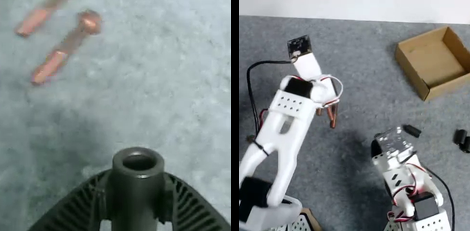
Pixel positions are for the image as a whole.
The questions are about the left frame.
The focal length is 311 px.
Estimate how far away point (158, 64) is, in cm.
25.2
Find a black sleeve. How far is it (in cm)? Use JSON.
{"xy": [137, 182], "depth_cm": 10.6}
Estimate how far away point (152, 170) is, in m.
0.109
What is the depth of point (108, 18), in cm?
26.6
